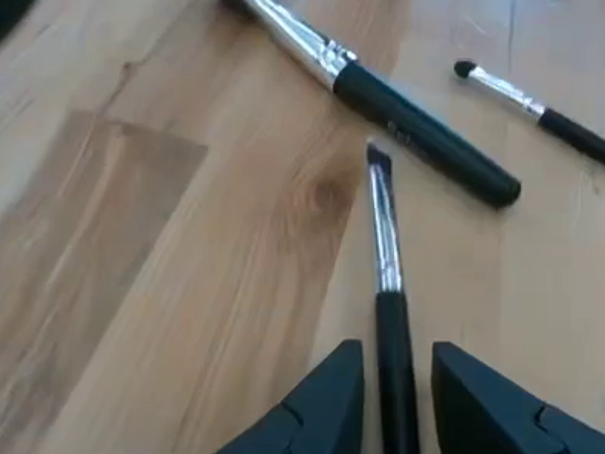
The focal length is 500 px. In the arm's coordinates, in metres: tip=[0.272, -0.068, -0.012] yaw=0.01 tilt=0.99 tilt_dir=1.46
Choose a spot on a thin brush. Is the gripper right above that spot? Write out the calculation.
Thin brush: at (387, 262)
Spot straight below the gripper: (400, 366)
Error right in the picture ≈ -0.002 m
Error up in the picture ≈ 0.030 m
Picture right, in the arm's axes = (cos(yaw), sin(yaw)) = (cos(0.01), sin(0.01)) = (1.000, 0.010)
Picture up, in the arm's axes = (-sin(yaw), cos(yaw)) = (-0.010, 1.000)
Move = error right × picture right + error up × picture up = -0.002 × (1.000, 0.010) + 0.030 × (-0.010, 1.000) = (-0.002, 0.030) m
New position = tip + move = (0.272, -0.068) + (-0.002, 0.030) = (0.270, -0.038) m
Distance to move = √((-0.002)² + 0.030²) = 0.030 m
Lined up (within 0.02 m)? 0.030 ≥ 0.02, so no
